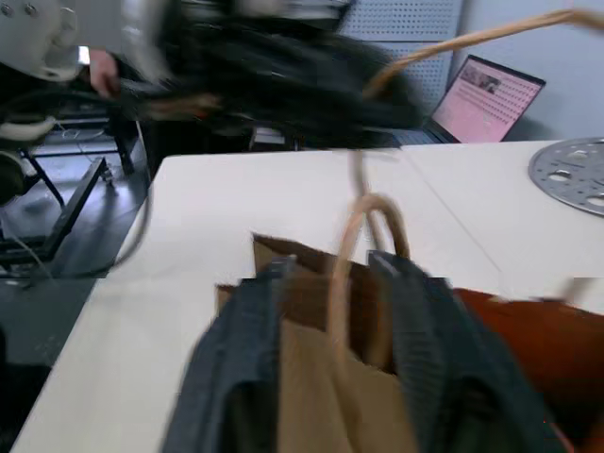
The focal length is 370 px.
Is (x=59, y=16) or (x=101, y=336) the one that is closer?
(x=59, y=16)

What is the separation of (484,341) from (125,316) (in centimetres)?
33.3

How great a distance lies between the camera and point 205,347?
0.218 ft

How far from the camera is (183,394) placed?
60 mm

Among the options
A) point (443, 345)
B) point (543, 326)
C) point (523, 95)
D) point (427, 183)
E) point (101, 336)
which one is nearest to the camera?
point (443, 345)

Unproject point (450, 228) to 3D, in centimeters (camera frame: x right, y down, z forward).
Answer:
(18.5, 0.2, 45.5)

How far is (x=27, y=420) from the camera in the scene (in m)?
0.261

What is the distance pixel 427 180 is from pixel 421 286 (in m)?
0.505

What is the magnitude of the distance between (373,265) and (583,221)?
0.501 m

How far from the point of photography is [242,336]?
6.8 centimetres

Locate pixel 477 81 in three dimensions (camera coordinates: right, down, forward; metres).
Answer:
(0.494, -0.407, 1.026)

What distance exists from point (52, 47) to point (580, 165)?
67.6 centimetres

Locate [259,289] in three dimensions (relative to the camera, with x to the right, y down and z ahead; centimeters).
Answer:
(-0.9, 1.3, 8.1)

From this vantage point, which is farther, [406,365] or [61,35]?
[61,35]

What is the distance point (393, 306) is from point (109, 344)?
30.2 centimetres

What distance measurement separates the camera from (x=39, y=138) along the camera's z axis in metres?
0.248

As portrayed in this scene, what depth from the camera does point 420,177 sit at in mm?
557

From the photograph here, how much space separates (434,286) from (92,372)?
11.94 inches

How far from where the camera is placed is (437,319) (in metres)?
0.071

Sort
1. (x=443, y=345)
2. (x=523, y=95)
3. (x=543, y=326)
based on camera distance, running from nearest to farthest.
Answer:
(x=443, y=345), (x=543, y=326), (x=523, y=95)

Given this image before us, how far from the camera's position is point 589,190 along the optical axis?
0.514 metres

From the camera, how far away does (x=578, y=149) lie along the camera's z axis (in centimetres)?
60.3
